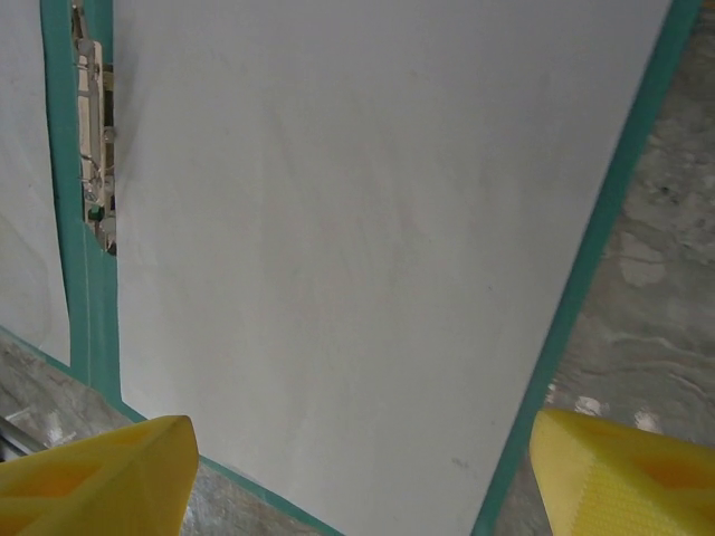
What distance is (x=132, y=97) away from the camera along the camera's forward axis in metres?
0.20

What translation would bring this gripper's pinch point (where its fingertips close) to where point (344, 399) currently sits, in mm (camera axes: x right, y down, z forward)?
(-7, 23, 101)

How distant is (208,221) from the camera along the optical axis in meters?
0.20

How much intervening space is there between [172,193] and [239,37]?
0.08m

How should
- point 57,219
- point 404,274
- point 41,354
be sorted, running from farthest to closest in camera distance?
point 41,354, point 57,219, point 404,274

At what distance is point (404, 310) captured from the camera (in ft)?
0.56

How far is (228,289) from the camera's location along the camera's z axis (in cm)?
20.8

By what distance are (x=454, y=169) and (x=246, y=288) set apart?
0.361ft

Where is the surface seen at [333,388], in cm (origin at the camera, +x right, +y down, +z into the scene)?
(-1.1, 5.3, 19.5)

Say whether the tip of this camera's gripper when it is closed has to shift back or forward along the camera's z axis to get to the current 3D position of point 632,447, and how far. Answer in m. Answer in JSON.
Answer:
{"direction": "back", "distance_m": 0.021}

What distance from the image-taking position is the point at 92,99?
0.679 feet

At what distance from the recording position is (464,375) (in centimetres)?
16.5

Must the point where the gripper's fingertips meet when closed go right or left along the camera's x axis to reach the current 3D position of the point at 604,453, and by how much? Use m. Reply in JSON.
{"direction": "right", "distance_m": 0.039}

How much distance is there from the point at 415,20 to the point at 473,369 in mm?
123

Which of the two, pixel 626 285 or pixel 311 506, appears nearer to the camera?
pixel 626 285

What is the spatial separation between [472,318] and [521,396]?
0.110 feet

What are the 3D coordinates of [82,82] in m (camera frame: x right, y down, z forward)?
(-0.131, -0.088, 0.204)

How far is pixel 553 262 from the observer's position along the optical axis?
0.463ft

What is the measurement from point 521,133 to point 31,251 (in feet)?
0.99

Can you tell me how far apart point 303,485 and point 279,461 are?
17 millimetres

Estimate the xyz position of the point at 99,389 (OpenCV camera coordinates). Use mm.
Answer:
(-171, 79, 285)

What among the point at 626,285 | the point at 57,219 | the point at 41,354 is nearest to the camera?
the point at 626,285

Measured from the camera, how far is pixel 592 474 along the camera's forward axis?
0.07 metres

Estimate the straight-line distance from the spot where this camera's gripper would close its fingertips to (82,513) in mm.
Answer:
52

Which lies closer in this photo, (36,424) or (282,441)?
(282,441)

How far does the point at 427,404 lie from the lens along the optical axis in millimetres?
176

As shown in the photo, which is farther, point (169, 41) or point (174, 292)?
point (174, 292)
